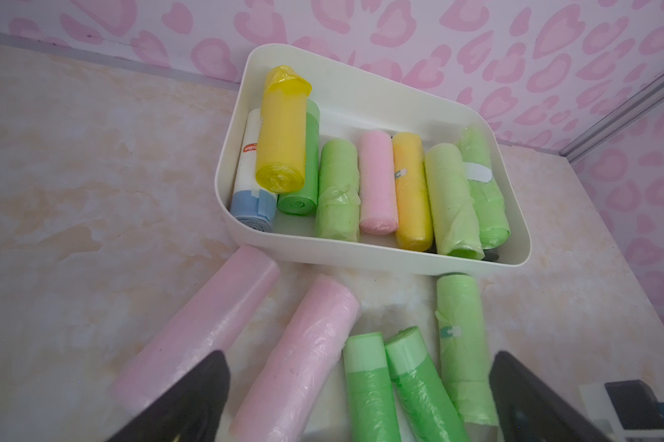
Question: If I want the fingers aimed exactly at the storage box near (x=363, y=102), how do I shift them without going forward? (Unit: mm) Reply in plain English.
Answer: Shift 7 mm to the right and 44 mm up.

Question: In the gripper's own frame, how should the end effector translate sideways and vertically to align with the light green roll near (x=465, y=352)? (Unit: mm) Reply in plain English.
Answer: The sideways and vertical offset from the gripper's axis to the light green roll near (x=465, y=352) is 108 mm to the right and 153 mm down.

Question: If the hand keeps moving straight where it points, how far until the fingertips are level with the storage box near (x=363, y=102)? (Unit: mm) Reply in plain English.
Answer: 372 mm ahead.

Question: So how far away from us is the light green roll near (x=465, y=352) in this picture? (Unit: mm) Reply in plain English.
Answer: It's roughly 272 mm from the lens.

